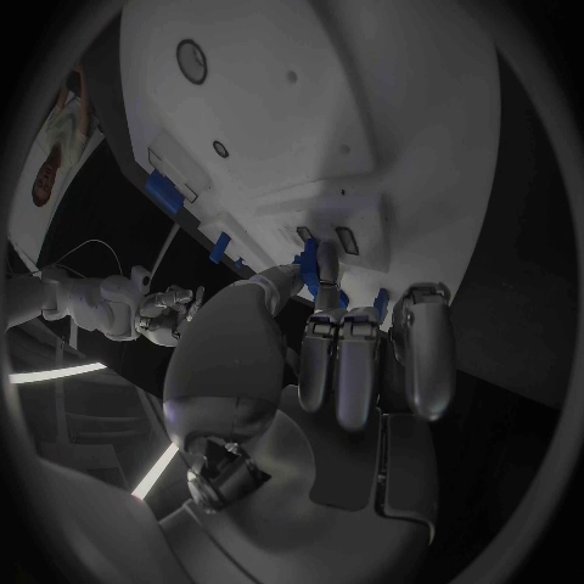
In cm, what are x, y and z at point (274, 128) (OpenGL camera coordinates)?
(-1.0, 6.2, -6.3)

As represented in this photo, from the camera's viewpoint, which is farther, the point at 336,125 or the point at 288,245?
the point at 288,245

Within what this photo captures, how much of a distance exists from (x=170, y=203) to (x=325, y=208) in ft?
0.73

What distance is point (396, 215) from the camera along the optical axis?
77 mm

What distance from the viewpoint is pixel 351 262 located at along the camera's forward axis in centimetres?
12.6

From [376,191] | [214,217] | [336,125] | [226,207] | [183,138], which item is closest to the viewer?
[336,125]

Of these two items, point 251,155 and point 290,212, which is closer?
point 251,155

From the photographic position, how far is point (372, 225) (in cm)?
8.2

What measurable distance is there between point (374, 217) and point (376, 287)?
0.296 ft

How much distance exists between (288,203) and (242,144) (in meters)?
0.05

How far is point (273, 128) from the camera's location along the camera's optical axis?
0.06m

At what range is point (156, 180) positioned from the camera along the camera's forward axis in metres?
0.16

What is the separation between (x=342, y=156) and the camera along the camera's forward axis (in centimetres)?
6.0

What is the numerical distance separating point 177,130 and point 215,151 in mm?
59

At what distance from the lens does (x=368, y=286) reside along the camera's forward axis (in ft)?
0.53

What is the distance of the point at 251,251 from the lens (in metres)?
0.23

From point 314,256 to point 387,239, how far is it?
0.05m

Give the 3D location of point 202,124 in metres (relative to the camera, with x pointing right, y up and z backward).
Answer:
(-0.060, 0.088, -0.076)

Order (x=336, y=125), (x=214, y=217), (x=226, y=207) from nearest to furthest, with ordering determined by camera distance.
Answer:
(x=336, y=125)
(x=226, y=207)
(x=214, y=217)

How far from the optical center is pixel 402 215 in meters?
0.07

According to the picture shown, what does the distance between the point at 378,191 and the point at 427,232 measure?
3.3 centimetres

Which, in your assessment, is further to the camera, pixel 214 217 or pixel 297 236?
pixel 214 217

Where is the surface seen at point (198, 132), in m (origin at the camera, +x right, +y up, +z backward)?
(-0.066, 0.090, -0.083)
